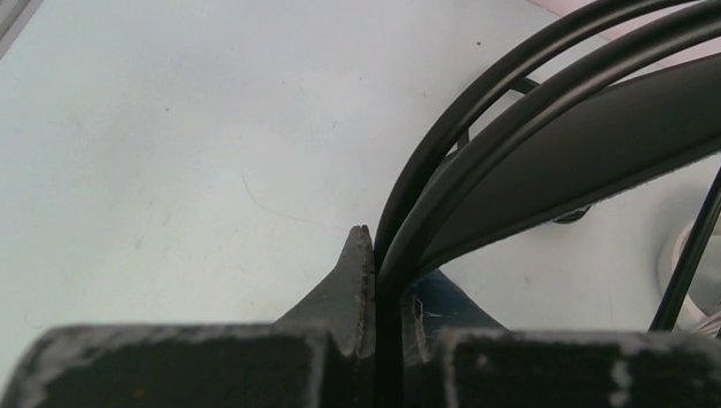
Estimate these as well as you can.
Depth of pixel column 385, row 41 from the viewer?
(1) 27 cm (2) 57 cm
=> 2
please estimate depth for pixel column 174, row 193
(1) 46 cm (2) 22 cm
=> 1
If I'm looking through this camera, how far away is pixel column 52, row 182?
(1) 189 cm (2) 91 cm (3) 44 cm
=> 3
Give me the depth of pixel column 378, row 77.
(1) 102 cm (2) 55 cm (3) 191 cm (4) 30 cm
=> 2
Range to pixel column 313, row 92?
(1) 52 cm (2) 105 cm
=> 1
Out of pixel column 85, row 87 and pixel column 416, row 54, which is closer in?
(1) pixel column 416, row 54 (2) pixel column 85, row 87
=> 2
